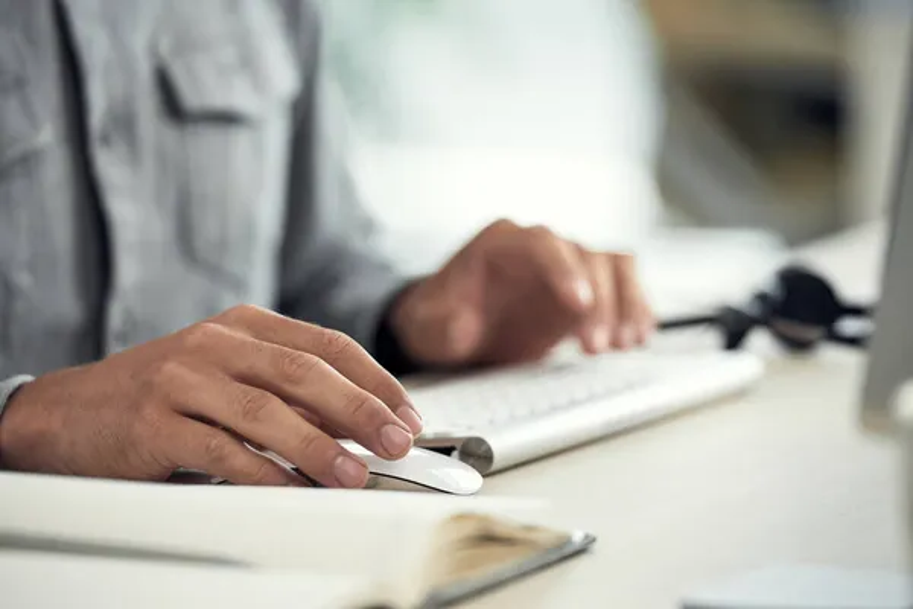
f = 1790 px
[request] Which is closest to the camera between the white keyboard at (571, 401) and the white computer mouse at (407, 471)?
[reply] The white computer mouse
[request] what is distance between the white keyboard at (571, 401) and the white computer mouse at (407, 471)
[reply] About 18.1 cm
